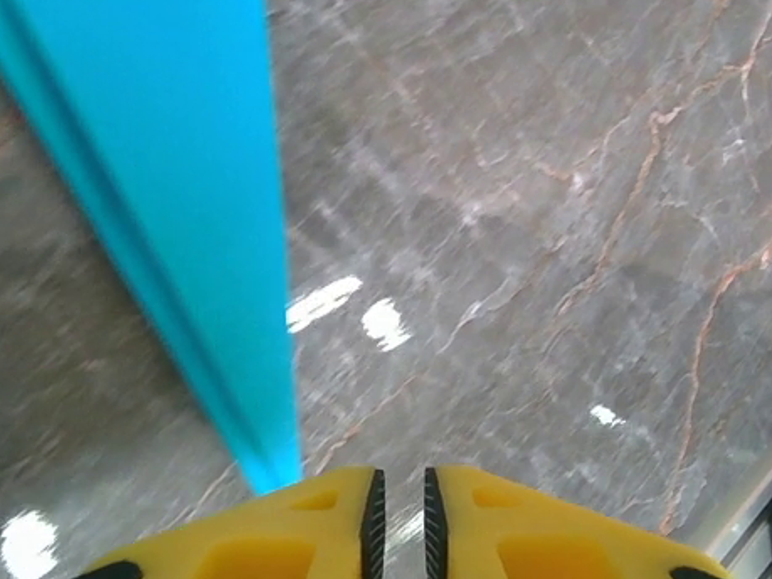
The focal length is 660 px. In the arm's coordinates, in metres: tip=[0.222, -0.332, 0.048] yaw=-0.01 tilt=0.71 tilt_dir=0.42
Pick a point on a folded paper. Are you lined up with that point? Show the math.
Folded paper: pixel (153, 96)
Where the gripper would land if lowered straight down: (282, 411)
Offset right in the picture: about -0.019 m
Offset up in the picture: about 0.057 m
Picture right, in the arm's axes = (cos(yaw), sin(yaw)) = (cos(-0.01), sin(-0.01)) = (1.000, -0.010)
Picture up, in the arm's axes = (-sin(yaw), cos(yaw)) = (0.010, 1.000)
Move = offset right * picture right + offset up * picture up = -0.019 * (1.000, -0.010) + 0.057 * (0.010, 1.000) = (-0.018, 0.057) m
Goal = tip + move = (0.222, -0.332) + (-0.018, 0.057) = (0.204, -0.275) m
Length of the move = sqrt((-0.018)^2 + 0.057^2) = 0.060 m
Lined up (within 0.02 m)? 0.060 >= 0.02, so no
